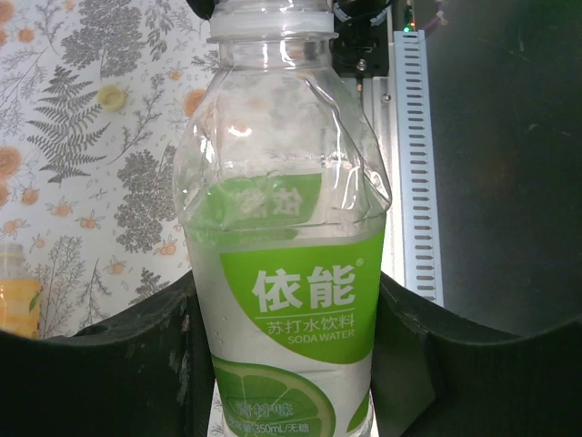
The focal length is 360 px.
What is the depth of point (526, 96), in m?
0.43
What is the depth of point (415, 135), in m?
0.42
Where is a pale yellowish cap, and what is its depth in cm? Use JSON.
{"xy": [111, 96], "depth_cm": 43.5}
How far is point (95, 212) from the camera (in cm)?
40.0
